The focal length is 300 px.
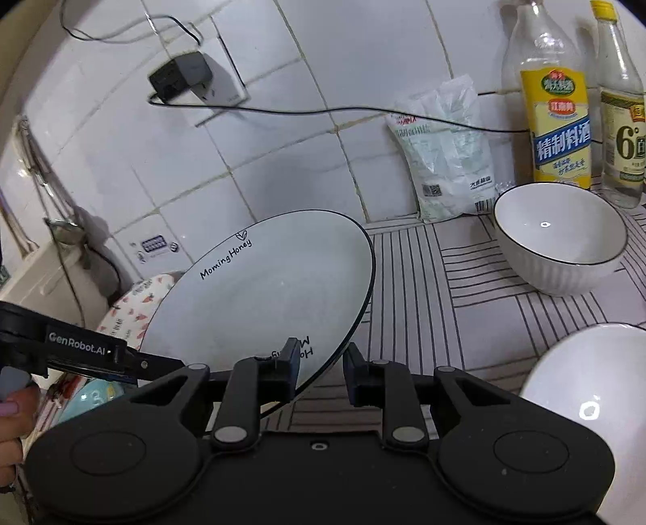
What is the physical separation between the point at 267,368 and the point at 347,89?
1.009 ft

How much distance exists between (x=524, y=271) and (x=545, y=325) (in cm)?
4.8

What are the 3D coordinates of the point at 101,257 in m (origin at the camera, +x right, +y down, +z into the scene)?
(-0.450, -0.045, 0.500)

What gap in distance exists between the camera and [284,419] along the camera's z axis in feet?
0.698

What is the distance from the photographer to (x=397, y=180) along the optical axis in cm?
34.9

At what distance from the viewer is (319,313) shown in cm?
17.9

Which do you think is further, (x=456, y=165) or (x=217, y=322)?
(x=456, y=165)

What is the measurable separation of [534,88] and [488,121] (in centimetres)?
8.8

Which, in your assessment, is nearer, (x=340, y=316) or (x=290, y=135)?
(x=340, y=316)

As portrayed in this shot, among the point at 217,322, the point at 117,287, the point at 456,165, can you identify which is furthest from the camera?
the point at 117,287

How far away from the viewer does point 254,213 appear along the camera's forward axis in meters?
0.409

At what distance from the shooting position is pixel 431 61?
0.244 m

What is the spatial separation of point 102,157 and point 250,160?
26.6 cm

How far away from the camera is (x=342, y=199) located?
37.8 cm

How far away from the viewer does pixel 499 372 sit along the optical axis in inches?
6.80

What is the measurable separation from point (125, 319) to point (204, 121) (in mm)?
343

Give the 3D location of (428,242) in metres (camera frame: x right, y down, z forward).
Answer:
(0.117, -0.040, 0.306)

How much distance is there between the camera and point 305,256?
21.6 cm

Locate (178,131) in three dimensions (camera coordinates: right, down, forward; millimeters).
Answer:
(-188, -198, 333)

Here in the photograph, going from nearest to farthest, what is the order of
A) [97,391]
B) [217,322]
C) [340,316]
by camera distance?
[340,316] → [217,322] → [97,391]

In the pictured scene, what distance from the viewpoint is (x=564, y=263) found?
0.467 feet

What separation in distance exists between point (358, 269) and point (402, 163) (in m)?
0.225

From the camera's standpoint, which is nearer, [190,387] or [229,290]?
[190,387]
